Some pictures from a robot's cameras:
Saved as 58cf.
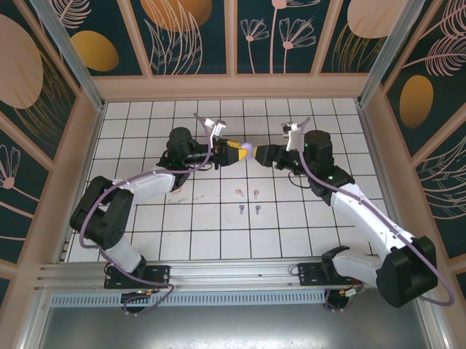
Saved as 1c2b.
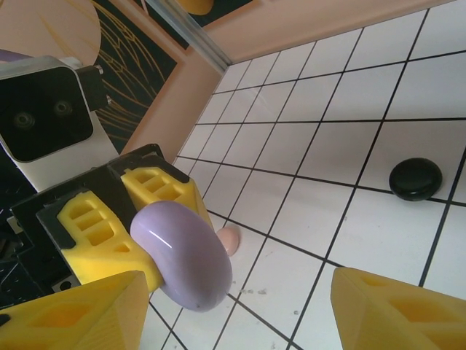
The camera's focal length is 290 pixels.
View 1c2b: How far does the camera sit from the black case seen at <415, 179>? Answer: 0.298 m
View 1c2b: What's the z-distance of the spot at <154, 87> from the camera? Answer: 0.767 m
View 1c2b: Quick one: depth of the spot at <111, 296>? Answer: 0.072 m
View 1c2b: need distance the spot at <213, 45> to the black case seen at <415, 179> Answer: 0.692 m
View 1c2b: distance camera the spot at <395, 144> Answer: 0.353 m
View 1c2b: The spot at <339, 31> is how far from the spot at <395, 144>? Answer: 0.306 m
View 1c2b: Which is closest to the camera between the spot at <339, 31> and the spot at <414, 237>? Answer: The spot at <414, 237>
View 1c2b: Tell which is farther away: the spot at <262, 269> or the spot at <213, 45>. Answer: The spot at <213, 45>
